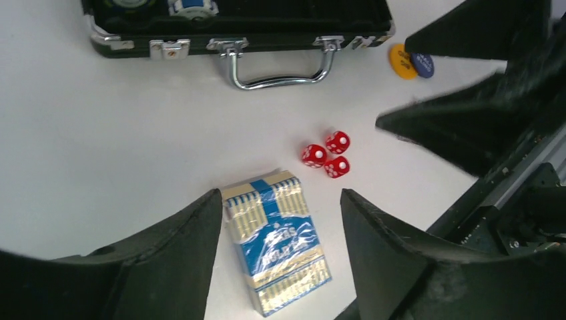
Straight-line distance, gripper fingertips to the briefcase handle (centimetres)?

14.5 cm.

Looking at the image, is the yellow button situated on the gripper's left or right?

Right.

